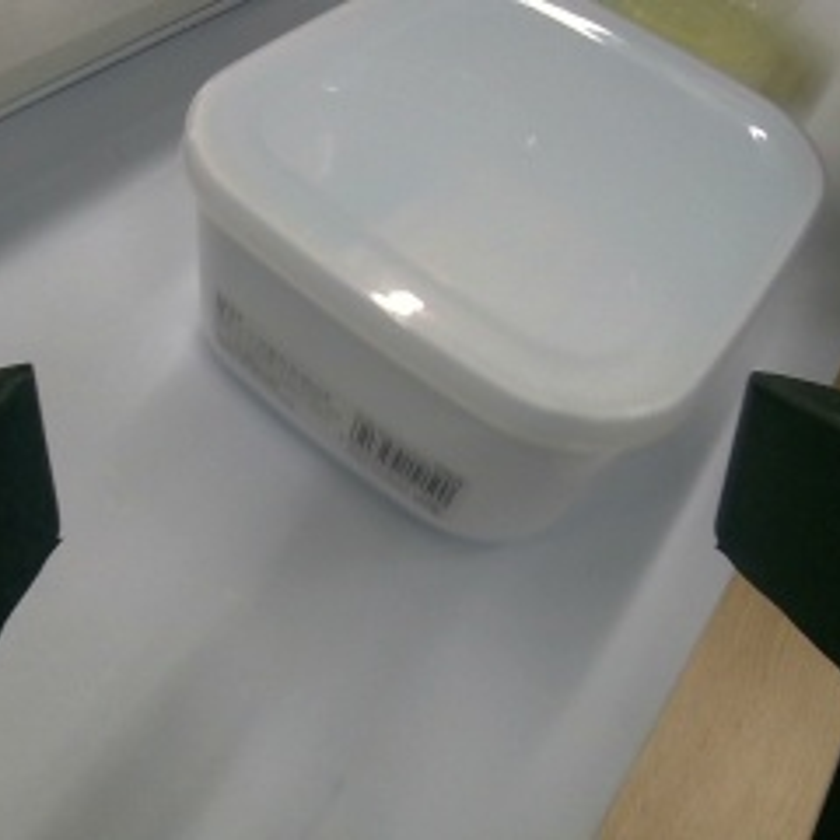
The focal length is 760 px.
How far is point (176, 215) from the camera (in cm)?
22.1
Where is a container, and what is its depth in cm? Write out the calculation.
Location: (509, 201)
Opposite edges: (227, 70), (701, 381)
Size in pixels = √((701 - 227)² + (381 - 70)²) = 567 px
Actual size ≈ 10.8 cm
Distance = focal length · actual size / size in pixels = 760 · 10.8 / 567 = 14.5 cm
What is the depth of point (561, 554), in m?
0.182
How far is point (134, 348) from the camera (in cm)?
19.4
